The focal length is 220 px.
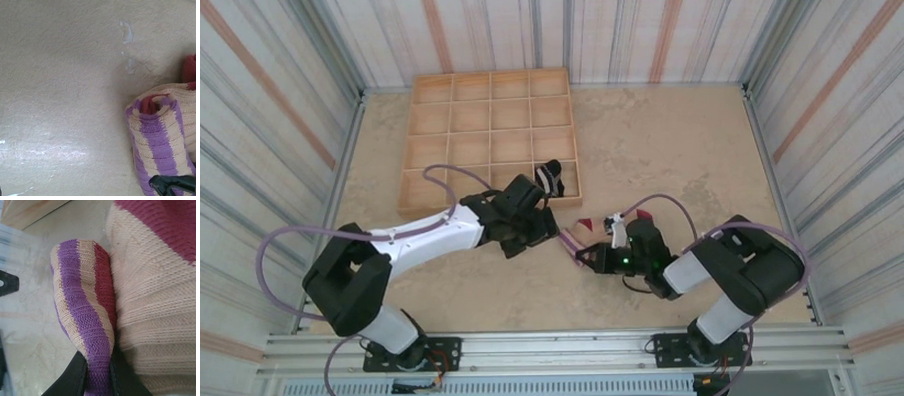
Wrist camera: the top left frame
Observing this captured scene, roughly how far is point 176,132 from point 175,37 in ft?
0.245

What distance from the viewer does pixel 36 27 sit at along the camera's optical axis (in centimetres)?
12.3

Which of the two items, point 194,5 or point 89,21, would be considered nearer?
point 89,21

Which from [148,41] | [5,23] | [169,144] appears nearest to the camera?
[5,23]

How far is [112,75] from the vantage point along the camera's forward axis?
0.498 feet

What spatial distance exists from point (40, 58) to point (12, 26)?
0.022 metres

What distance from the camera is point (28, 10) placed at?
0.119m

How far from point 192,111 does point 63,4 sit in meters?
0.111

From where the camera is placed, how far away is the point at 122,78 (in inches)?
6.15

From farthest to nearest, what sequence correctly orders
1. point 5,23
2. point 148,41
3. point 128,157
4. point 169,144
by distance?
point 128,157
point 148,41
point 169,144
point 5,23

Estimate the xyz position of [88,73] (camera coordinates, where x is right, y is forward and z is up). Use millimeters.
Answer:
(-6, 144, 16)

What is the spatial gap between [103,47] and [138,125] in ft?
0.177

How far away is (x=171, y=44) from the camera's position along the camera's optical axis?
0.168 meters

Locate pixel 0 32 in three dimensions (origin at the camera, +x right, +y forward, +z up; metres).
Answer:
(-0.051, 0.115, 0.034)

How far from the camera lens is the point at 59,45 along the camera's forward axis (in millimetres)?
131

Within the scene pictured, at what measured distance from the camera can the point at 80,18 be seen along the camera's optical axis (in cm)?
13.2

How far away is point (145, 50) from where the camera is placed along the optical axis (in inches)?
6.24

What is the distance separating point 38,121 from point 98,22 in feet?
0.230

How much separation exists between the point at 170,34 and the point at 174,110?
64 millimetres

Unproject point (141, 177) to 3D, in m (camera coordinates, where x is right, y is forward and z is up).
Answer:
(0.033, 0.172, -0.061)

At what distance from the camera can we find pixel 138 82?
16.3 centimetres

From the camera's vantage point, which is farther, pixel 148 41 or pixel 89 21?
pixel 148 41
